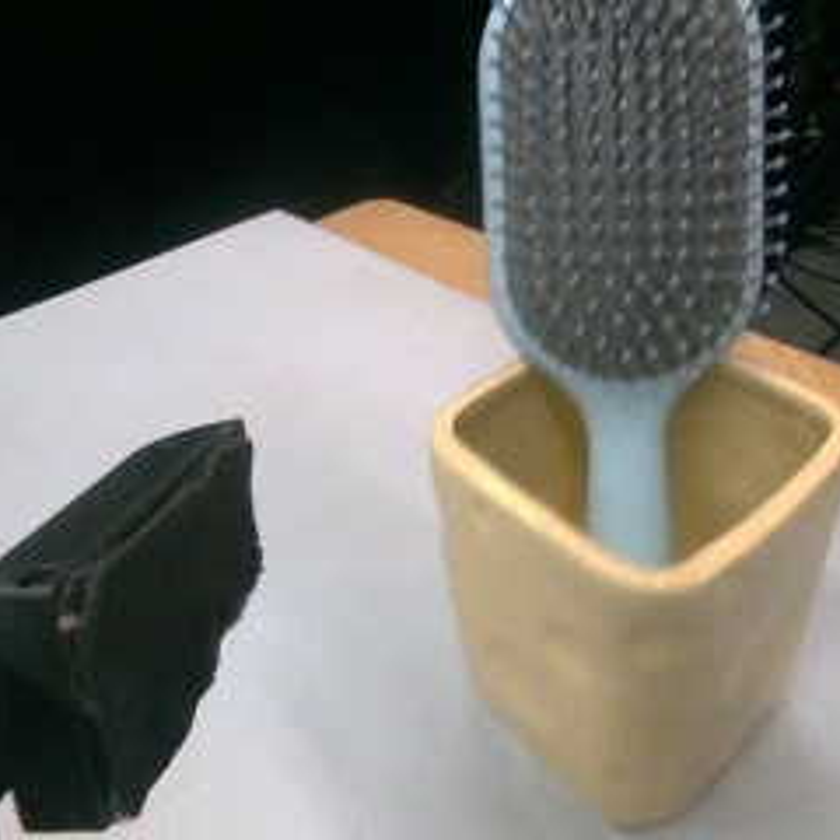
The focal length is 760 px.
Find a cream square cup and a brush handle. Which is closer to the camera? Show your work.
Cream square cup: at (631, 659), depth: about 15.9 cm
Brush handle: at (624, 411), depth: about 19.7 cm
Comparison: 15.9 < 19.7
Closer to the camera: cream square cup
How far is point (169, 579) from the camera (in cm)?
7.1
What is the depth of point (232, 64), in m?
1.117
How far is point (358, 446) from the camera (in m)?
0.356
